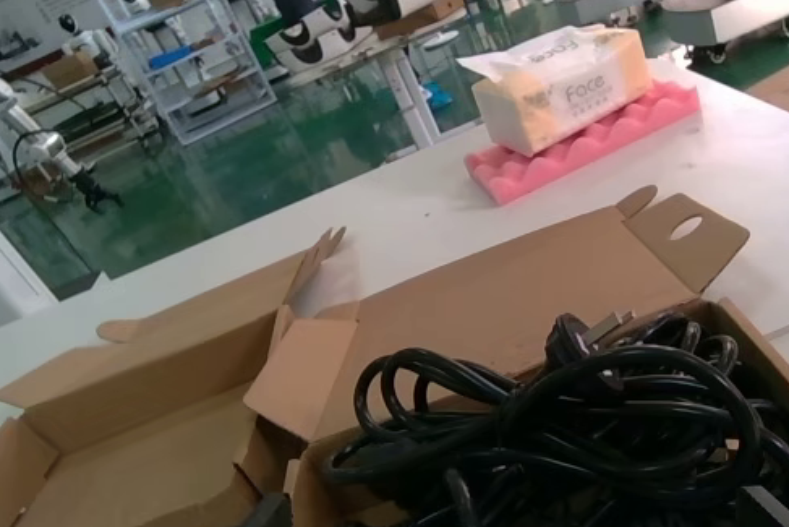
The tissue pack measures seventeen centimetres across.
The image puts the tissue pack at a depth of fifty-nine centimetres.
